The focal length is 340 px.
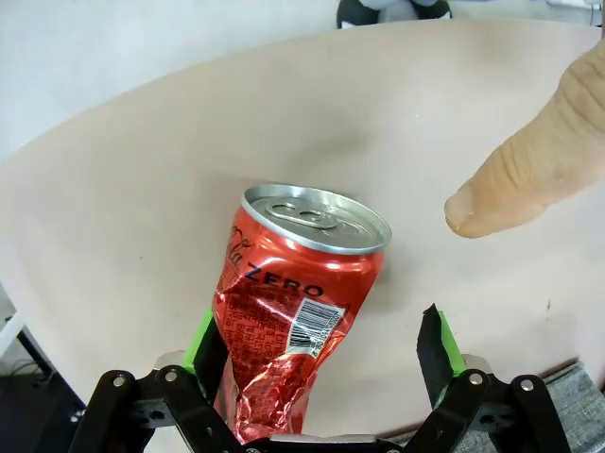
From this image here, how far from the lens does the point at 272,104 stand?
130mm

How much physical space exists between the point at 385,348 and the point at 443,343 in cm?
7.7

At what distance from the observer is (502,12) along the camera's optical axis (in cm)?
13.2

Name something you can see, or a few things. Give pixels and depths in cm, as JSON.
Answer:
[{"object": "red can", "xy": [294, 322], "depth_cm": 11.2}]

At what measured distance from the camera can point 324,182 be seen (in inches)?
5.75

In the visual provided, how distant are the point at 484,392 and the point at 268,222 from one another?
0.285 ft

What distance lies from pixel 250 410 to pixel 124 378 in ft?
0.173

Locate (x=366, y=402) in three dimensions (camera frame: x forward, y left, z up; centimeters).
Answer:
(20.5, -4.6, -11.1)

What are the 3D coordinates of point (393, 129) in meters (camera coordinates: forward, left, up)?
(0.143, -0.043, 0.046)

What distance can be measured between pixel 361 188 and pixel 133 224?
0.101 meters

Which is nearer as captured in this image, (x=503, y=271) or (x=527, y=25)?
(x=527, y=25)

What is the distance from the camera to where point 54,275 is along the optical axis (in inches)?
5.36

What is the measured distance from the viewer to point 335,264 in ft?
0.354

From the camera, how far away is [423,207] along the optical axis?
160mm

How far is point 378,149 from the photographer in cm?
14.5

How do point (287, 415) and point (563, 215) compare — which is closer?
point (287, 415)

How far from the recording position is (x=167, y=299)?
15.1cm
